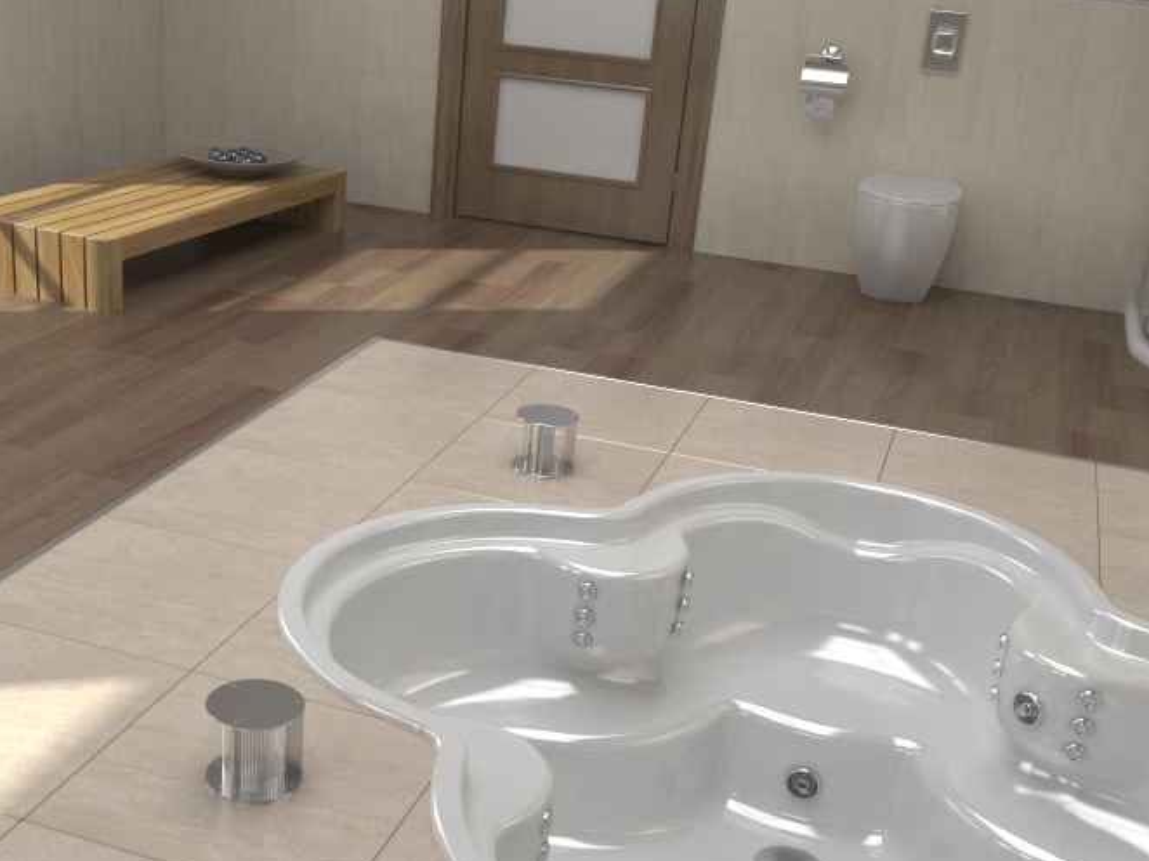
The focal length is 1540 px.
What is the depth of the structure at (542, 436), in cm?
364.5
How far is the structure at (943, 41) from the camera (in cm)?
525.4
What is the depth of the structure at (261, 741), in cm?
235.5
